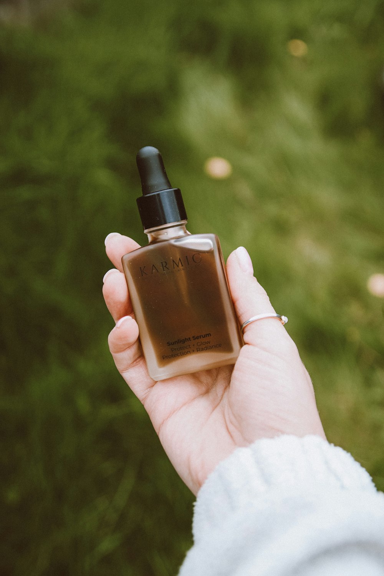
How do the silver ring and the white sweater cuff compare, which is closer to the camera?
(A) the white sweater cuff (B) the silver ring
A
distance from camera to the black dropper cap @ x=157, y=192?
(A) 10.1 inches (B) 16.8 inches (C) 27.9 inches (D) 46.4 inches
A
Looking at this photo, what's the depth of the surface at x=45, y=297?
(A) 28.7 inches (B) 14.1 inches
B
